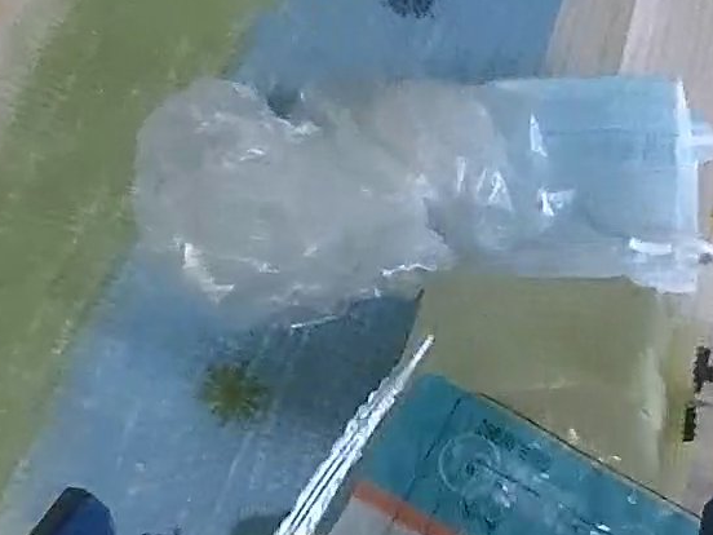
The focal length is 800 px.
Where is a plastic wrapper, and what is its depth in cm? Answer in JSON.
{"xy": [318, 206], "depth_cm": 20.9}
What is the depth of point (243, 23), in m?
0.31
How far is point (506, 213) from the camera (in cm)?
23.0
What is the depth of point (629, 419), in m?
0.20
